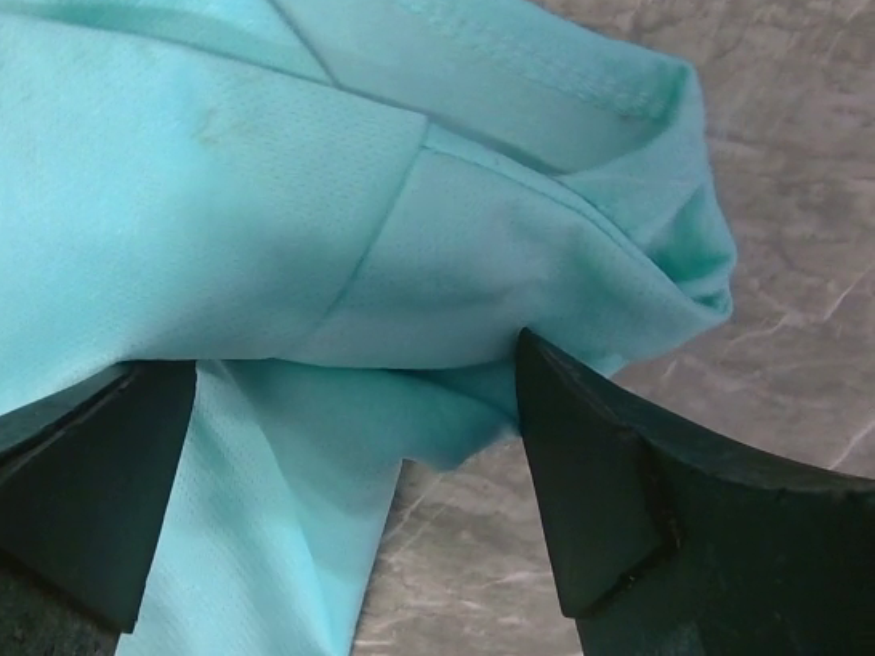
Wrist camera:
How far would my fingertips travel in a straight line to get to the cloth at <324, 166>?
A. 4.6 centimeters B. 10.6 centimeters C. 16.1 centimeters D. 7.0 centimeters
A
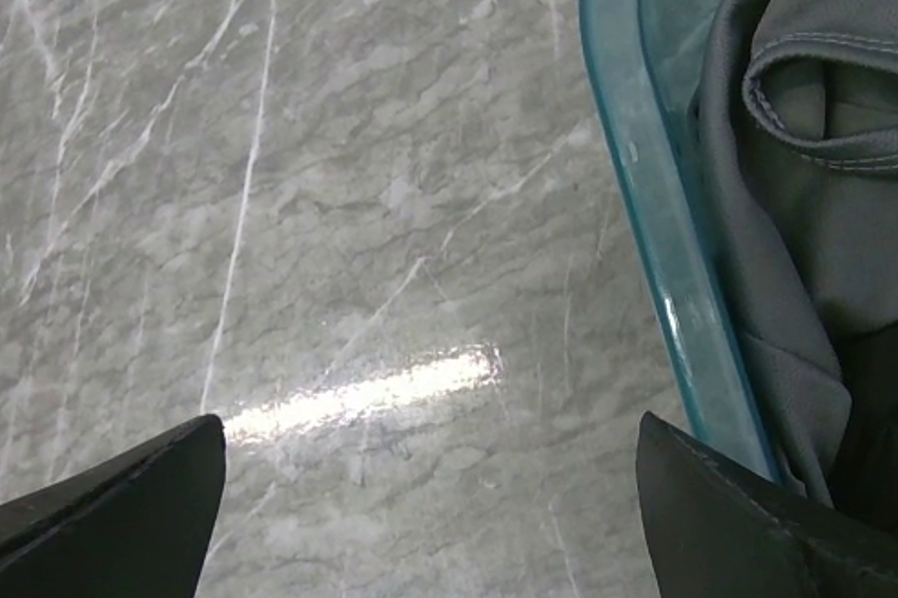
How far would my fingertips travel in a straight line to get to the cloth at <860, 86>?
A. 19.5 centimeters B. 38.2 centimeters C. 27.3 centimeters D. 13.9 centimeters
D
